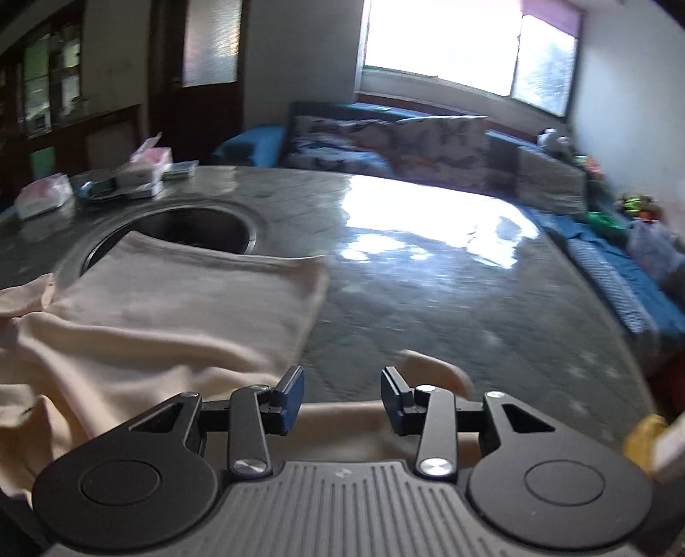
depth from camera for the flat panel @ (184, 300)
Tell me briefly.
About 0.28 m from the camera.
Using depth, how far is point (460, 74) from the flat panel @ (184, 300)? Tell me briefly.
roughly 3.05 m
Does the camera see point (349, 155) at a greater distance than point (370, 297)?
yes
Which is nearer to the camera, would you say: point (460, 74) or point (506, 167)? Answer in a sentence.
That would be point (506, 167).
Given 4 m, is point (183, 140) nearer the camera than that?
yes
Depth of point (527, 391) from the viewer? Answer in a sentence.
The camera is 0.23 m from point (527, 391).
